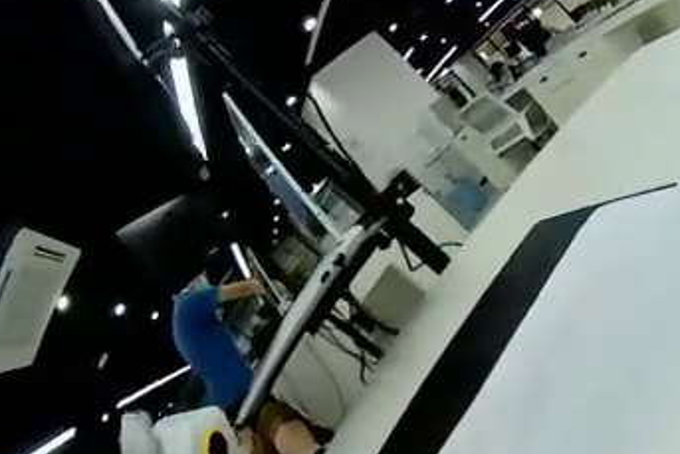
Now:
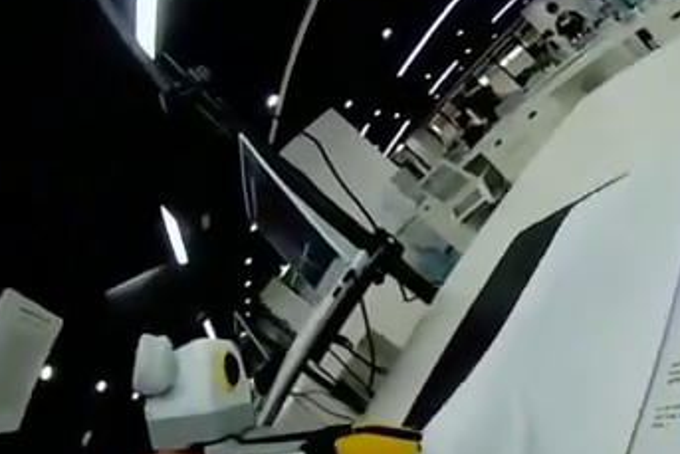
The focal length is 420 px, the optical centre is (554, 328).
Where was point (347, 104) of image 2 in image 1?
[392, 27]
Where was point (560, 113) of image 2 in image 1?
[609, 62]
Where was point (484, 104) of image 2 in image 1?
[534, 37]
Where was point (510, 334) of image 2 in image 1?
[500, 388]
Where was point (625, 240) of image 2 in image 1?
[657, 310]
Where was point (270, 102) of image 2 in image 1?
[307, 24]
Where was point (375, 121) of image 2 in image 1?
[420, 46]
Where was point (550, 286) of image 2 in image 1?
[555, 334]
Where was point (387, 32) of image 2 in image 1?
out of view
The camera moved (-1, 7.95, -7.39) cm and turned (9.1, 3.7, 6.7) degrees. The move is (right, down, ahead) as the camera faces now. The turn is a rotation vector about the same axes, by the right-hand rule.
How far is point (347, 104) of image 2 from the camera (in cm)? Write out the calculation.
In image 1: (392, 27)
Lens distortion: too large to triangulate
Estimated depth ≈ 436.9 cm
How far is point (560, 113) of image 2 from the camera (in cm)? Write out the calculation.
In image 1: (609, 62)
Lens distortion: too large to triangulate
Estimated depth ≈ 237.9 cm
